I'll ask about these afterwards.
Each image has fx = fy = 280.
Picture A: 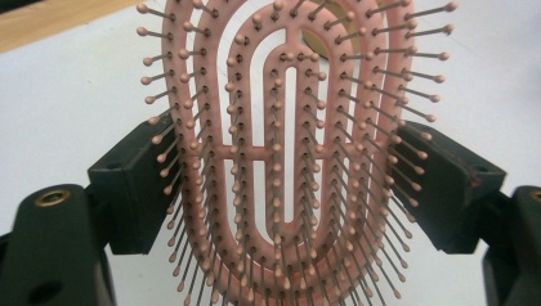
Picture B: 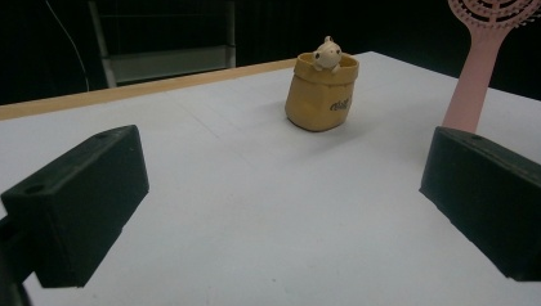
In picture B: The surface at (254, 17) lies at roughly 185.1 cm from the camera.
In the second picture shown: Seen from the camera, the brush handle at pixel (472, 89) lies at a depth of 24.5 cm.
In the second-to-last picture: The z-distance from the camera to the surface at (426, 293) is 19.2 cm.
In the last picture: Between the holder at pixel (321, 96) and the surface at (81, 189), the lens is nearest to the surface at (81, 189).
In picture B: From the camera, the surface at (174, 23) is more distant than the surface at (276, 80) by 116.4 cm.
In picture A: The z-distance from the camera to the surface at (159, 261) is 19.4 cm.
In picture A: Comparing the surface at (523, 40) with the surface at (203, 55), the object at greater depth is the surface at (523, 40).
